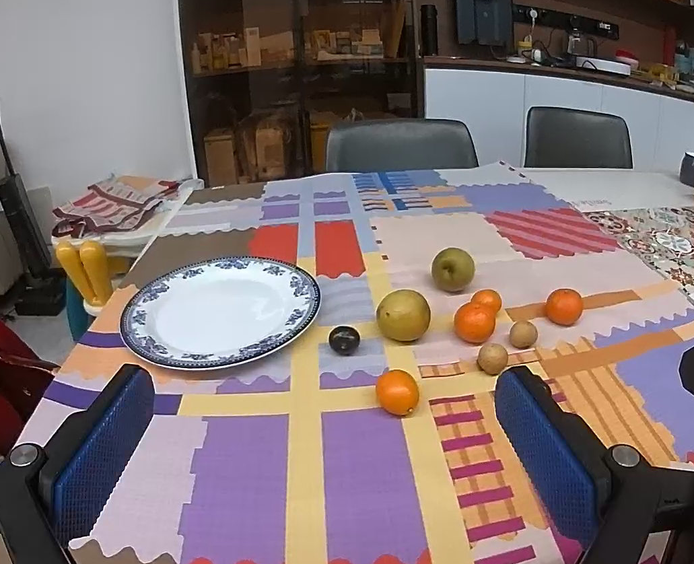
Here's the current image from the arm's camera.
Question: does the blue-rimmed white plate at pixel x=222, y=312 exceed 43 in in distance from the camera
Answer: No.

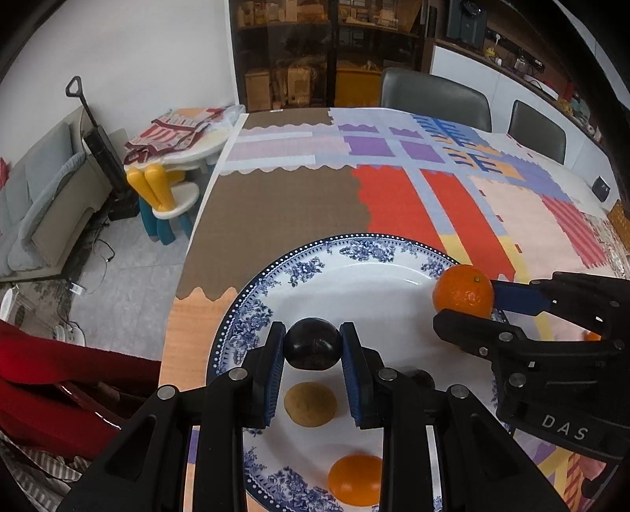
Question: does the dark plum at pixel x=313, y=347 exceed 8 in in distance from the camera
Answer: No.

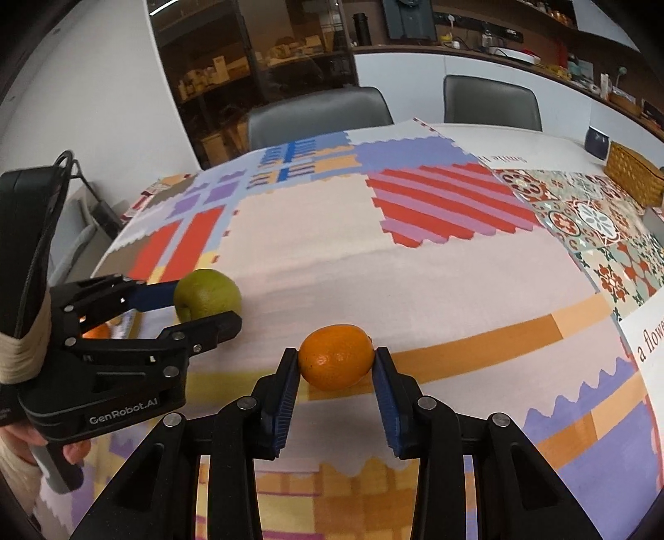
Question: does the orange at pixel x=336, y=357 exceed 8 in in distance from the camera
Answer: No.

